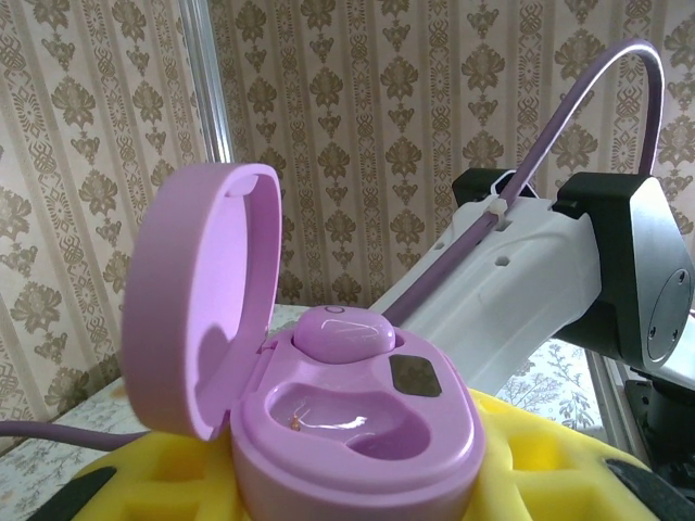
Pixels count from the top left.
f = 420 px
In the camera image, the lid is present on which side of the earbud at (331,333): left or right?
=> left
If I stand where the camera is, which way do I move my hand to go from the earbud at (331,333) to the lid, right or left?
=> left
